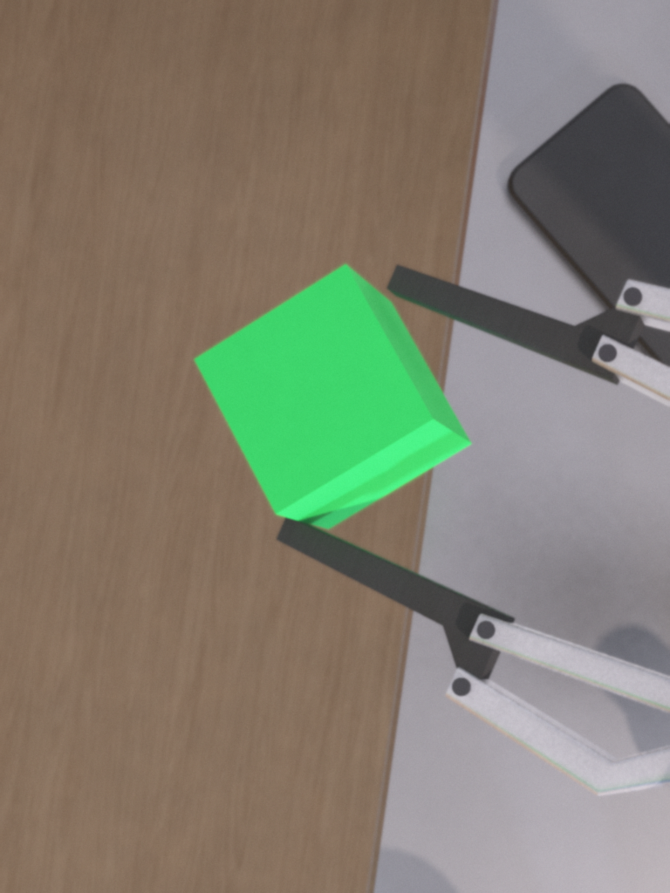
<question>Which is closer: the block at (331, 400), the point at (571, 176)? Answer in JSON.</question>
<answer>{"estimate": "block at (331, 400)"}</answer>
<question>Is the point at (203, 371) less than 30 inches out from the lens? Answer in JSON.</question>
<answer>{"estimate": true}</answer>
<question>Checking: how far is the point at (539, 180) from the block at (331, 400), in inches? Answer in JSON.</question>
<answer>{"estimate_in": 12.7}</answer>
<question>how far away is the point at (481, 540) from the camera in this shot
[inches] Answer in JSON.</question>
<answer>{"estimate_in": 27.8}</answer>
<question>If I drew a straight line from the point at (203, 371) to the point at (571, 176), how long would it be, in inches? Answer in JSON.</question>
<answer>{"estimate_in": 12.9}</answer>
